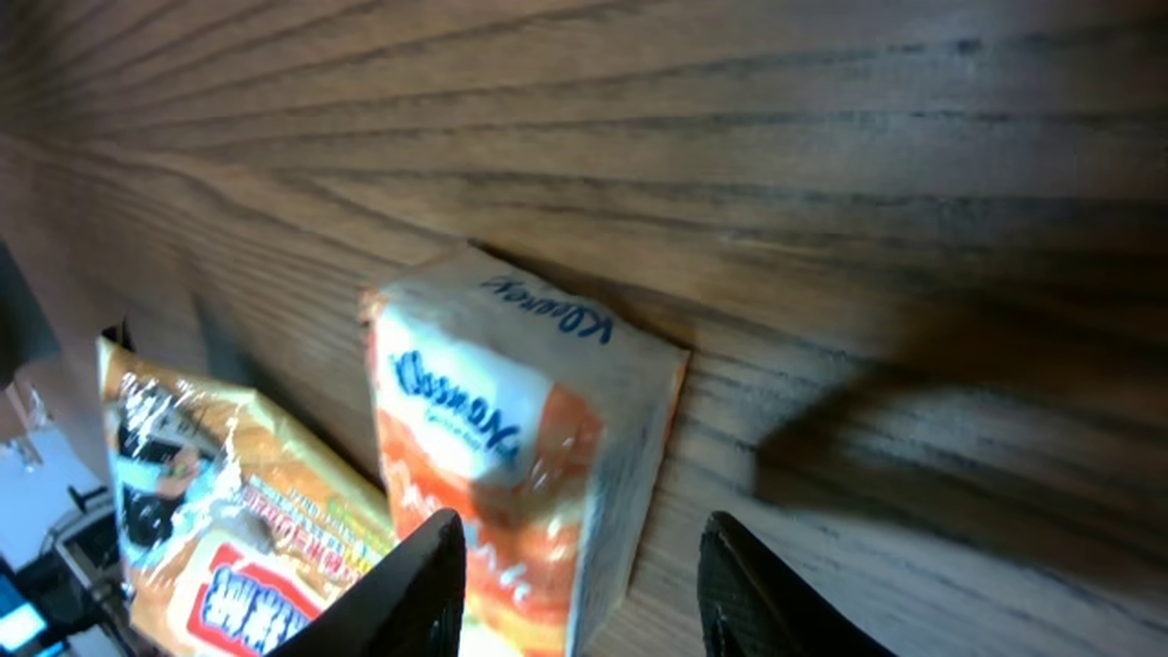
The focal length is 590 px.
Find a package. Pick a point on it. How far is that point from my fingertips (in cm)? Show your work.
Where the fingertips would meet: pixel (577, 543), depth ~ 9.5 cm
Package: pixel (524, 385), depth ~ 8.9 cm
Forward = object depth - fingertip depth = 8.9 - 9.5 = -0.6 cm
Right of the fingertips ~ -0.8 cm
Down from the fingertips ~ -2.6 cm
Distance = sqrt(forward**2 + right**2 + down**2) = sqrt((-0.6)**2 + (-0.8)**2 + (-2.6)**2) = 2.8 cm
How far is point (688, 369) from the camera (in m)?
0.10
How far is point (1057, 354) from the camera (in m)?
0.07
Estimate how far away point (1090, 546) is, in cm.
7.2
